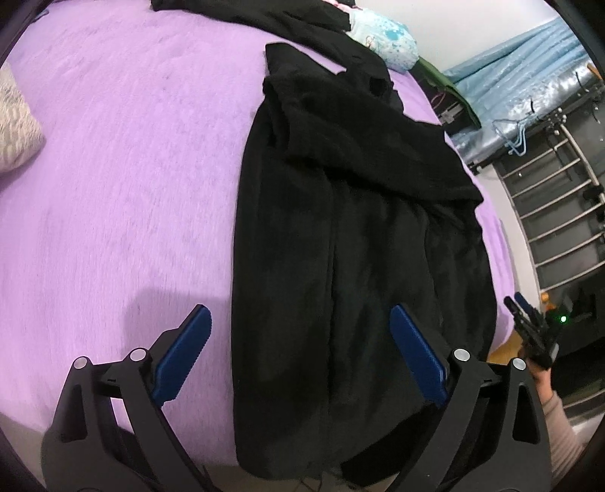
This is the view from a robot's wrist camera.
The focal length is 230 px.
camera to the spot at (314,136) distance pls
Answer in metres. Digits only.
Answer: 0.196
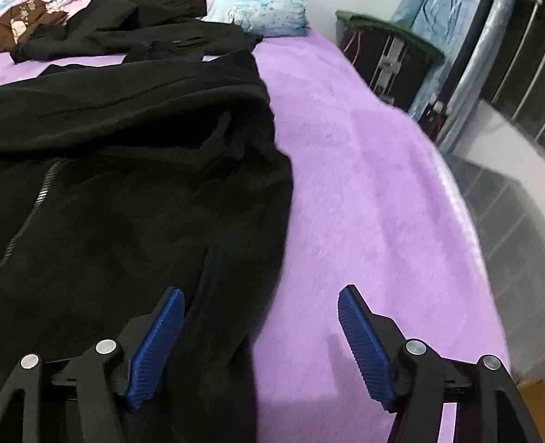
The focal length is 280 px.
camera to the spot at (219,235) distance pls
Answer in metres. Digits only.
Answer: 0.204
